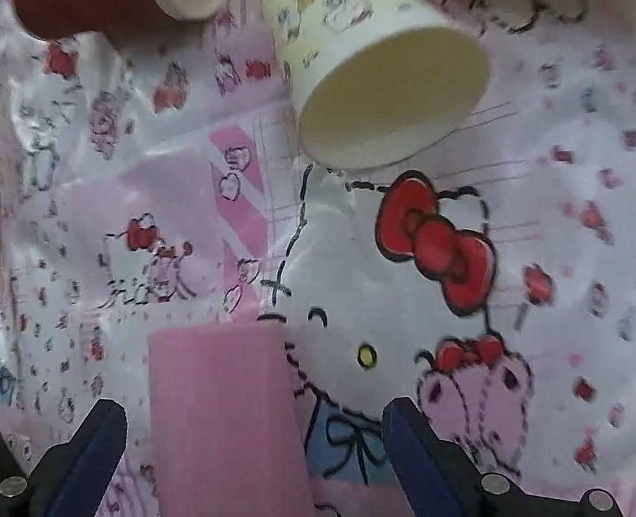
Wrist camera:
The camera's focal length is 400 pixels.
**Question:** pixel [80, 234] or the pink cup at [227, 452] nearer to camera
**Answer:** The pink cup at [227, 452].

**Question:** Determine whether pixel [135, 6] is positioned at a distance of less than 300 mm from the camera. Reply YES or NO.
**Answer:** YES.

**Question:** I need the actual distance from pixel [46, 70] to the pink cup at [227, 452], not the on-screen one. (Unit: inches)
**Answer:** Approximately 12.6 in.

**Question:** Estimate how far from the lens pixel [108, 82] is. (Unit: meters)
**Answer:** Approximately 0.233 m.

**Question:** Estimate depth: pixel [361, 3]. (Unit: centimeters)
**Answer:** Approximately 9.9 cm.

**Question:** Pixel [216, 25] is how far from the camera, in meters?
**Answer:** Approximately 0.191 m.

